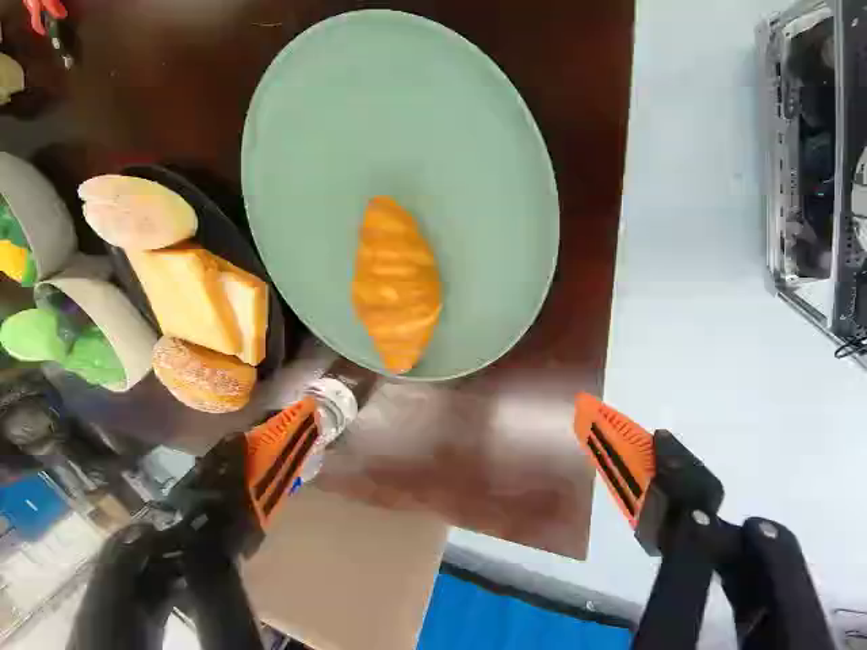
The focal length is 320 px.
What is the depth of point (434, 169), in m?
0.215
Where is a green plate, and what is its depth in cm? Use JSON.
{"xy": [317, 176], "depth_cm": 24.5}
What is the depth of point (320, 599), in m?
0.592
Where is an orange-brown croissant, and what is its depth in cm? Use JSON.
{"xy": [396, 286], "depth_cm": 22.7}
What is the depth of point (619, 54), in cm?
16.3
